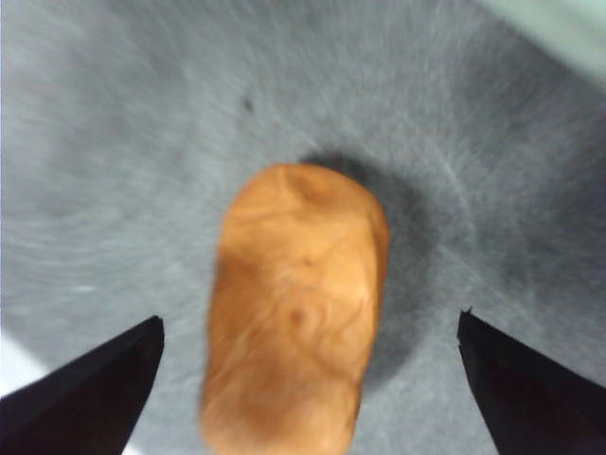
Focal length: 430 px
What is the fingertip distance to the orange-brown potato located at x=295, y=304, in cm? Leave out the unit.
0.9
